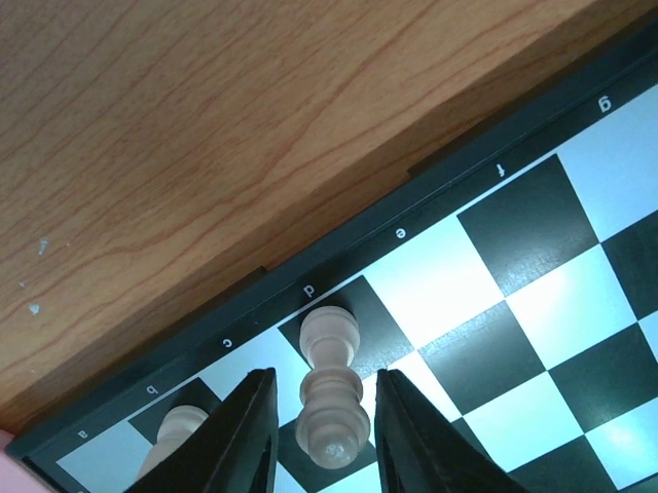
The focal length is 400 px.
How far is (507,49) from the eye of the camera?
0.383 ft

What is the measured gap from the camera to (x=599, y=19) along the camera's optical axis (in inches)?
4.50

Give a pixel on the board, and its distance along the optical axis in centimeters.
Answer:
(514, 221), 11.5 centimeters

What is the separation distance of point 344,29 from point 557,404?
0.454ft

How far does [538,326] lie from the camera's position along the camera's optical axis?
0.126 metres

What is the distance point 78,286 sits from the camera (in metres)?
0.138

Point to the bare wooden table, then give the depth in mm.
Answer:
(207, 123), 122 mm

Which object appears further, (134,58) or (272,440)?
(134,58)

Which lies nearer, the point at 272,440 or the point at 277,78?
the point at 272,440

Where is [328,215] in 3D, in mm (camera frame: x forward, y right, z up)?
(131, 1, 11)

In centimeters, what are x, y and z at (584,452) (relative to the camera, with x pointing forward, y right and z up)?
(14.1, 9.2, -7.2)

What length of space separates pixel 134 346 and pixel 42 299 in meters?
0.035

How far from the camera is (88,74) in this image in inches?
4.62

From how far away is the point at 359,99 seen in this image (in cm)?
12.0

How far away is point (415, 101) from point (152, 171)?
0.276 feet

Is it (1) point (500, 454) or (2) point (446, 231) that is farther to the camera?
(1) point (500, 454)

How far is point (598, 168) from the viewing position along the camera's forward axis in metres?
0.111

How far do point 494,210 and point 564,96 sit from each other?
0.114 ft

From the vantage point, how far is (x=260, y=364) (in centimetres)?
12.9
